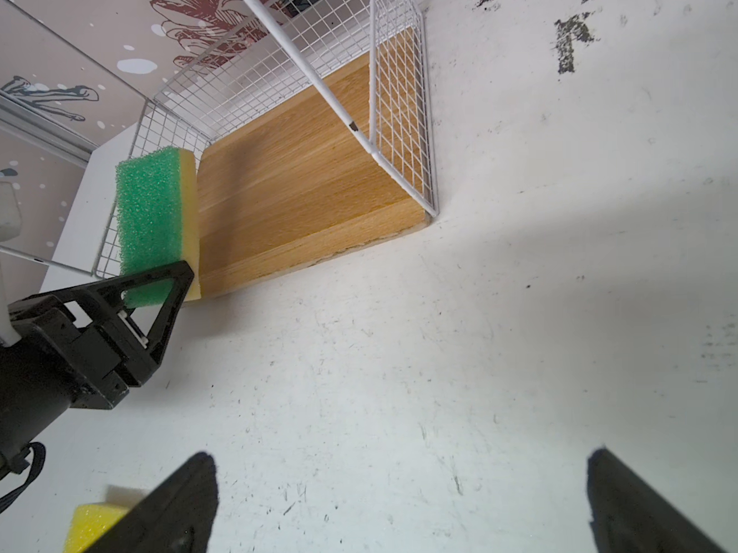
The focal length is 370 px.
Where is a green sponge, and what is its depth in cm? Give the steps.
Location: (156, 208)
Edges: (117, 225), (197, 222)
Size in the image = sqrt((197 - 117)^2 + (225 - 222)^2) = 80 px
Real size: about 6.8 cm
Distance from the camera = focal length * real size / size in the image = 370 * 6.8 / 80 = 31.4 cm
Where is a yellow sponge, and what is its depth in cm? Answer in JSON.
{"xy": [94, 516], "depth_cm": 31.2}
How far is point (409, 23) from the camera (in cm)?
34.9
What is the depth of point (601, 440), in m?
0.175
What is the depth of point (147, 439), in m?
0.345
